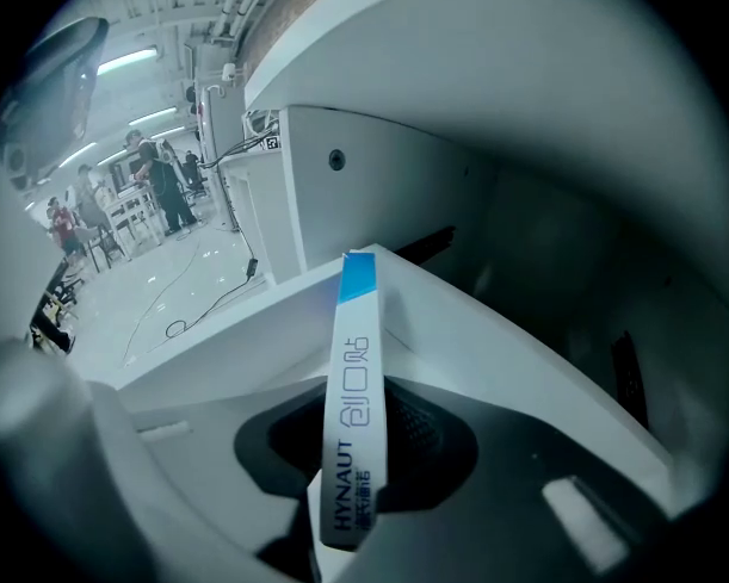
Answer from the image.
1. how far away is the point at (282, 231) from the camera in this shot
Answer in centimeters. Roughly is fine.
66 cm
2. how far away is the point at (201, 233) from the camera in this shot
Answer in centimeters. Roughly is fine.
172 cm
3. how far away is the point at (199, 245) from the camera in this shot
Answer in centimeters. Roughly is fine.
149 cm
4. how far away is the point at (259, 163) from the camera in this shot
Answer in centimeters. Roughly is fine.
47 cm
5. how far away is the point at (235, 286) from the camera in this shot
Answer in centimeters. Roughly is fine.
105 cm
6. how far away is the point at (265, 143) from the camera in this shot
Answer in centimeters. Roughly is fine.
60 cm
